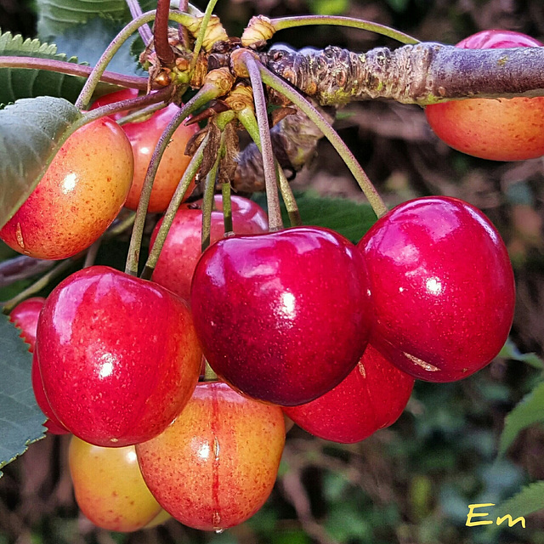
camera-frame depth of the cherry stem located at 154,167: 12 cm.
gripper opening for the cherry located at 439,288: 2 cm.
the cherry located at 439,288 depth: 11 cm.
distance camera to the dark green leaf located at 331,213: 17 cm.
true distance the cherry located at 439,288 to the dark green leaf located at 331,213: 6 cm.
